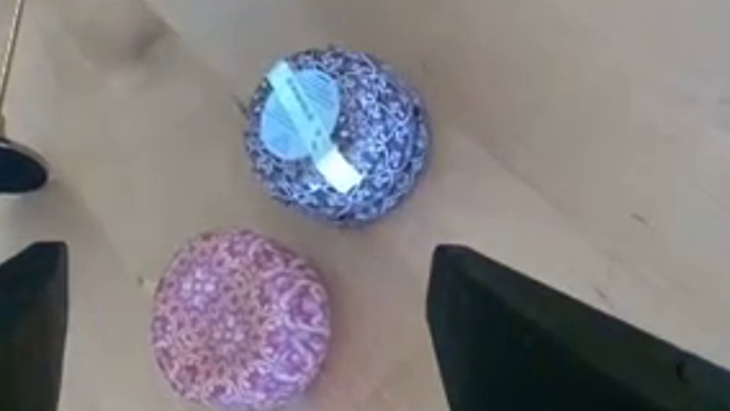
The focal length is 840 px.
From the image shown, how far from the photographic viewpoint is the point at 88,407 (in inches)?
14.31

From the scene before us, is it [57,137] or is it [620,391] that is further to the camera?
[57,137]

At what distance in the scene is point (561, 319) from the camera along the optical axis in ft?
0.29

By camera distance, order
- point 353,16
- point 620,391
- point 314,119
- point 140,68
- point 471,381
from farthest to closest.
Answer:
point 140,68 > point 353,16 > point 314,119 > point 471,381 > point 620,391

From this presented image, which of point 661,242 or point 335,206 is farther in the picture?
point 335,206

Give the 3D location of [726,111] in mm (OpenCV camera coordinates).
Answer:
(100, -28, 264)

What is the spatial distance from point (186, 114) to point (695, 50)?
20.8 centimetres

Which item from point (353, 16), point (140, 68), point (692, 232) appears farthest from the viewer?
point (140, 68)

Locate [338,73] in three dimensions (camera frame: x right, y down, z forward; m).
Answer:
(-0.010, -0.046, 0.292)

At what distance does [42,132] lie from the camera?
17.15 inches

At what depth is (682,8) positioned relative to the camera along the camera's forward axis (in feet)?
0.91

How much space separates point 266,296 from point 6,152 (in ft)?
0.61

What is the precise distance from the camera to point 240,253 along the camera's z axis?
29.2 centimetres

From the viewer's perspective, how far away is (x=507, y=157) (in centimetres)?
29.4

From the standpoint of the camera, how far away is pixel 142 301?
364 mm

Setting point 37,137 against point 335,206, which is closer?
point 335,206

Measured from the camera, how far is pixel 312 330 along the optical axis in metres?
0.29

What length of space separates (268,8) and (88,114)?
4.71 inches

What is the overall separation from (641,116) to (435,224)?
0.238 ft

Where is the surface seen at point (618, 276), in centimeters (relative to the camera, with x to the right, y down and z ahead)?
(7.1, 2.0, 26.7)

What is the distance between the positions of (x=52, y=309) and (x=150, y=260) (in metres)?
0.28

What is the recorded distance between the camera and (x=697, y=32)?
27.4 centimetres

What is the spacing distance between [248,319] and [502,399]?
0.20m
